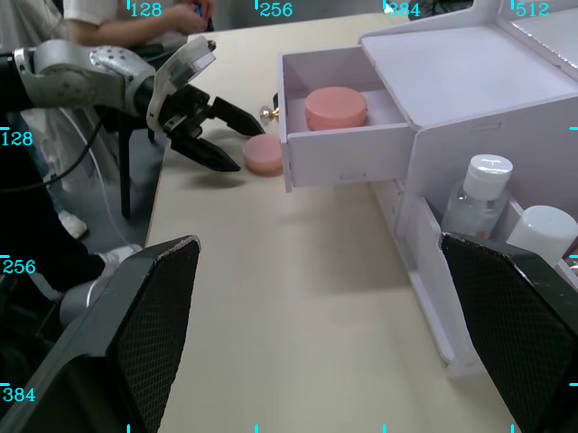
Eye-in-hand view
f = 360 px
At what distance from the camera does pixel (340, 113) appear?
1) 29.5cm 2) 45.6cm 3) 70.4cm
1)
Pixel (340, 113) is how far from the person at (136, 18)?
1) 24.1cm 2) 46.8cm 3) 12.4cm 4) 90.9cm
4)
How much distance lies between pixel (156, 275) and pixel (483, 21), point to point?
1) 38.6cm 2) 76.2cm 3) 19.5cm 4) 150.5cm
1)
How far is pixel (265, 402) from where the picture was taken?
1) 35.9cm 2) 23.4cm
2)
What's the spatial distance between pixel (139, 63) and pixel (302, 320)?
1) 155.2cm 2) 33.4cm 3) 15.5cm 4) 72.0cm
2)
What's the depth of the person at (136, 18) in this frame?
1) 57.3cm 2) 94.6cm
2)
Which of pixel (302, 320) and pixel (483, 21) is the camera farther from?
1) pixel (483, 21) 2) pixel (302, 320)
1)
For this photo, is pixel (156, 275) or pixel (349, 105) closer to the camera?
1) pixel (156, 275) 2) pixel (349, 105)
1)
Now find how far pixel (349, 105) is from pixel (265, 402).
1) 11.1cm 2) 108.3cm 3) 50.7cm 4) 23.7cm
4)
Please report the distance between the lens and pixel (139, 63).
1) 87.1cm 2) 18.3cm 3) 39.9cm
3)
